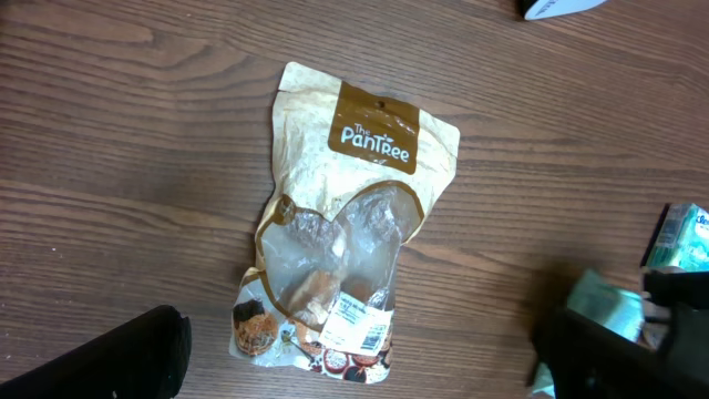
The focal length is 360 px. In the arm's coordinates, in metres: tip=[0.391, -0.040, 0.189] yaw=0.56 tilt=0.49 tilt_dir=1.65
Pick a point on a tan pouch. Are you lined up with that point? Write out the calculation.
Tan pouch: pixel (366, 151)
Spot straight below the gripper: (297, 239)
Error right in the picture ≈ 0.048 m
Error up in the picture ≈ 0.065 m
Picture right, in the arm's axes = (cos(yaw), sin(yaw)) = (cos(0.56), sin(0.56)) = (0.847, 0.531)
Picture up, in the arm's axes = (-sin(yaw), cos(yaw)) = (-0.531, 0.847)
Move = error right * picture right + error up * picture up = 0.048 * (0.847, 0.531) + 0.065 * (-0.531, 0.847) = (0.006, 0.081) m
New position = tip + move = (0.391, -0.040) + (0.006, 0.081) = (0.397, 0.041) m
Distance to move = sqrt(0.006^2 + 0.081^2) = 0.081 m
Lined up (within 0.02 m)? 0.081 >= 0.02, so no
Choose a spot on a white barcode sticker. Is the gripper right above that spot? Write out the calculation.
White barcode sticker: pixel (358, 323)
Spot straight below the gripper: (297, 239)
Error right in the picture ≈ 0.044 m
Error up in the picture ≈ -0.062 m
Picture right, in the arm's axes = (cos(yaw), sin(yaw)) = (cos(0.56), sin(0.56)) = (0.847, 0.531)
Picture up, in the arm's axes = (-sin(yaw), cos(yaw)) = (-0.531, 0.847)
Move = error right * picture right + error up * picture up = 0.044 * (0.847, 0.531) + (-0.062) * (-0.531, 0.847) = (0.070, -0.029) m
New position = tip + move = (0.391, -0.040) + (0.070, -0.029) = (0.461, -0.069) m
Distance to move = sqrt(0.070^2 + (-0.029)^2) = 0.076 m
Lined up (within 0.02 m)? 0.076 >= 0.02, so no
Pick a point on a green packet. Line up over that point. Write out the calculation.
Green packet: pixel (680, 248)
Spot straight below the gripper: (297, 239)
Error right in the picture ≈ 0.364 m
Error up in the picture ≈ -0.016 m
Picture right, in the arm's axes = (cos(yaw), sin(yaw)) = (cos(0.56), sin(0.56)) = (0.847, 0.531)
Picture up, in the arm's axes = (-sin(yaw), cos(yaw)) = (-0.531, 0.847)
Move = error right * picture right + error up * picture up = 0.364 * (0.847, 0.531) + (-0.016) * (-0.531, 0.847) = (0.317, 0.180) m
New position = tip + move = (0.391, -0.040) + (0.317, 0.180) = (0.708, 0.140) m
Distance to move = sqrt(0.317^2 + 0.180^2) = 0.365 m
Lined up already (within 0.02 m)? 0.365 >= 0.02, so no
